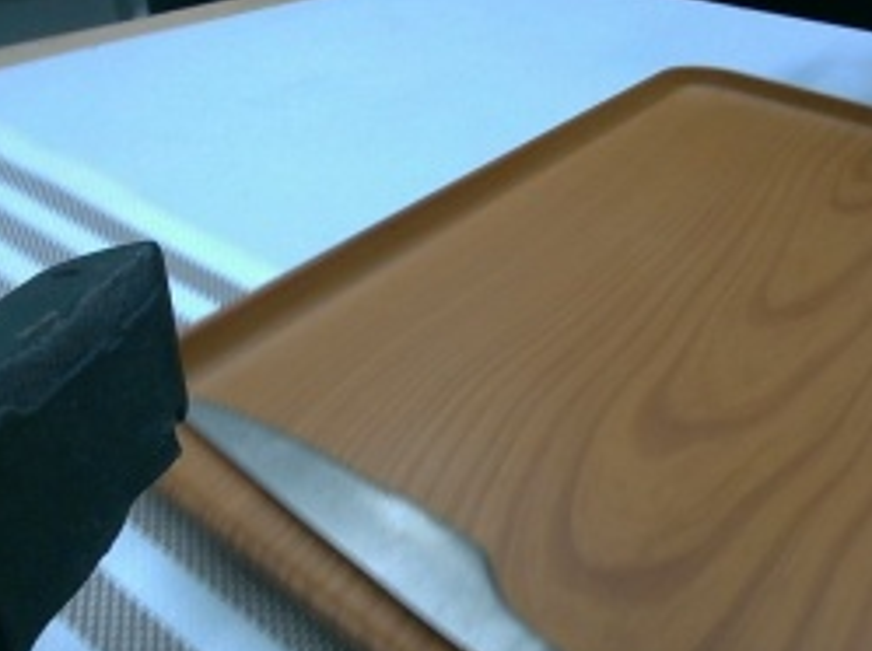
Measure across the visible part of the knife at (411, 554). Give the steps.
Real size ≈ 1.9 cm
Endpoints: (386, 586), (439, 521)
Size in pixels = √((439 - 386)² + (586 - 521)²) = 84 px
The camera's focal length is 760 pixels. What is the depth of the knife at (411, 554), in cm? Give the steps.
Depth = focal length × real size / size in pixels = 760 × 1.9 / 84 = 17.2 cm
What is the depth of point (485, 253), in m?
0.275
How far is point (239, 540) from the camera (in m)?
0.161
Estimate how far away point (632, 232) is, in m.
0.296
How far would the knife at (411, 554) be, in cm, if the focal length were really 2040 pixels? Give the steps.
Depth = focal length × real size / size in pixels = 2040 × 1.9 / 84 = 46.1 cm
